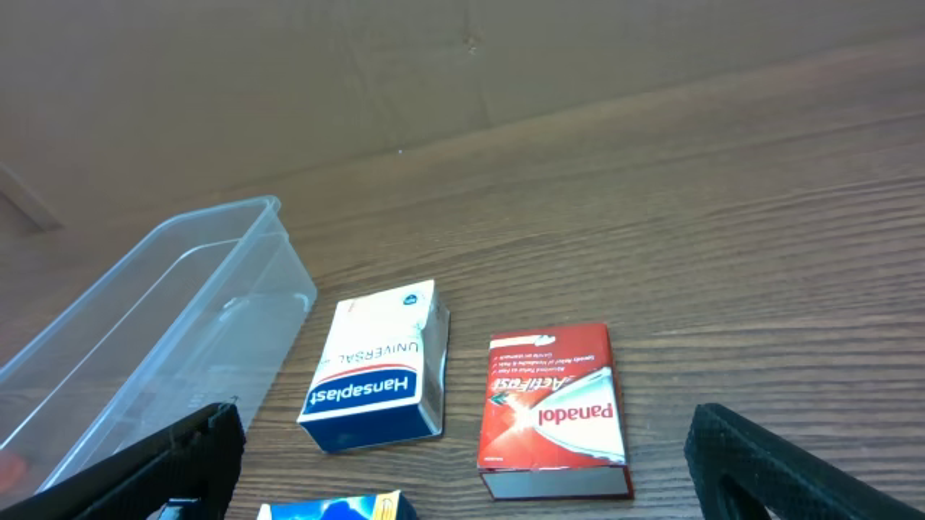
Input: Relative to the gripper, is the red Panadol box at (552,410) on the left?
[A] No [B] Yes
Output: A
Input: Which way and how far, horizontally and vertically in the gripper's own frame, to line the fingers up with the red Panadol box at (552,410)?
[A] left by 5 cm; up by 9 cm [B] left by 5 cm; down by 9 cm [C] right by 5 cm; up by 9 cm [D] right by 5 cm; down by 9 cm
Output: D
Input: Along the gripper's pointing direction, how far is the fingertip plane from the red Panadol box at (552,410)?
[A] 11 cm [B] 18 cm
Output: A
